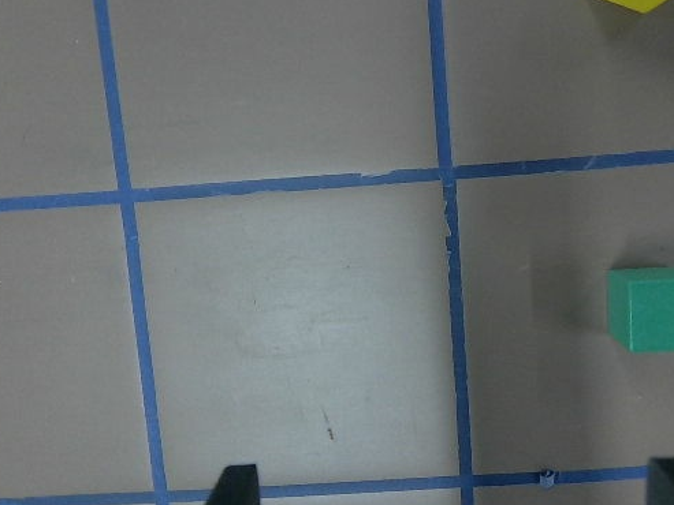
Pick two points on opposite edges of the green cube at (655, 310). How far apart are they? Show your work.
Real size: about 5.8 cm
Opposite edges: (655, 268), (655, 351)
Apparent size = 351 - 268 = 83 px
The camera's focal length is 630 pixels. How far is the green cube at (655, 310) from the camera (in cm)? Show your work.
Depth = focal length * real size / apparent size = 630 * 5.8 / 83 = 44.0 cm
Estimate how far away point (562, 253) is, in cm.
46.6
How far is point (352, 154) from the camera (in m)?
0.461
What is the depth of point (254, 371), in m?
0.484
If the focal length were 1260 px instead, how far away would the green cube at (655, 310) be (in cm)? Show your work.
Depth = focal length * real size / apparent size = 1260 * 5.8 / 83 = 88.0 cm
